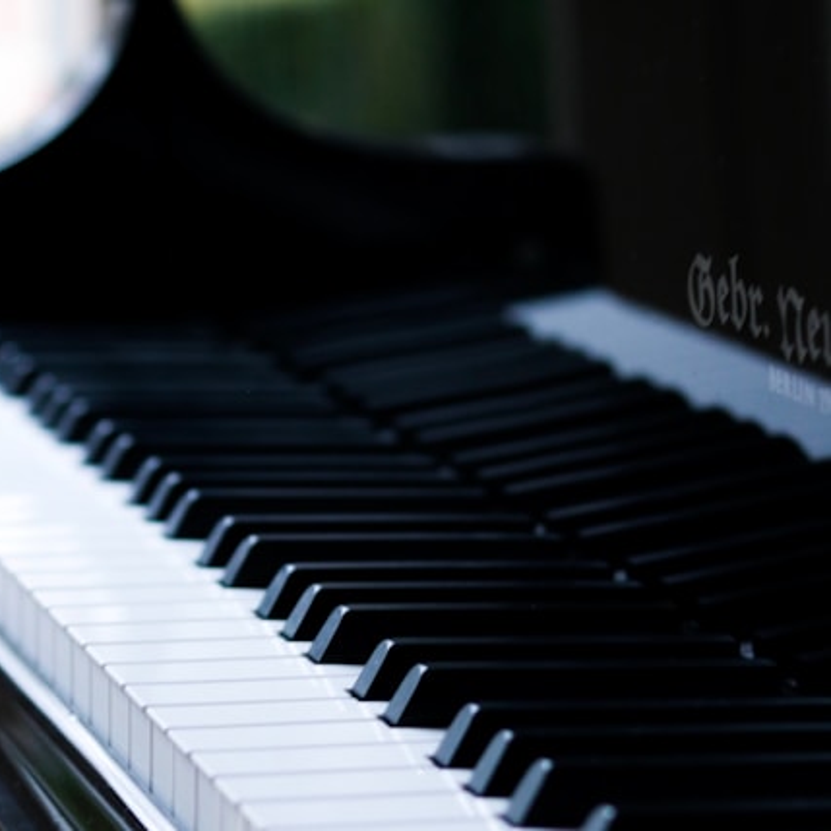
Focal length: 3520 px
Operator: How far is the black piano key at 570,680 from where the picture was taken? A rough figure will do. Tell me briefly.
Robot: The estimated depth of the black piano key at 570,680 from the camera is 72 cm.
